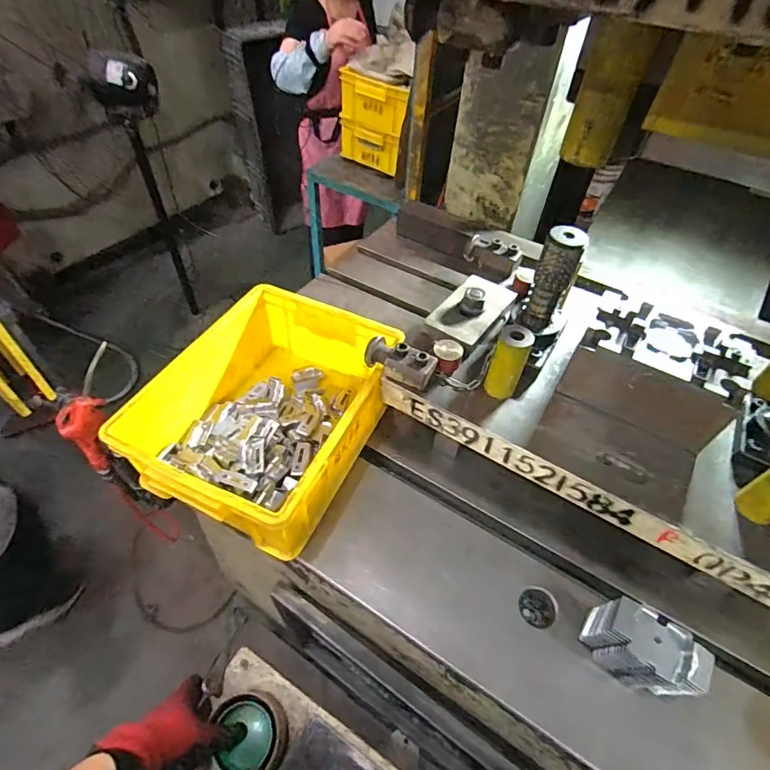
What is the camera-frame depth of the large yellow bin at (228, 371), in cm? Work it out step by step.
Edge pixels: (314, 299), (194, 509)
Physical size parallel to the image plane: about 34.8 cm
Apparent size = sqrt((314 - 194)^2 + (509 - 299)^2) = 242 px
Focal length: about 450 px
Distance = focal length * physical size / apparent size = 450 * 34.8 / 242 = 64.7 cm
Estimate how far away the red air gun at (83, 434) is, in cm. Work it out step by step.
Edge pixels: (92, 397), (97, 473)
Physical size parallel to the image plane: about 11.2 cm
Apparent size = sqrt((97 - 92)^2 + (473 - 397)^2) = 76 px
Distance = focal length * physical size / apparent size = 450 * 11.2 / 76 = 66.3 cm
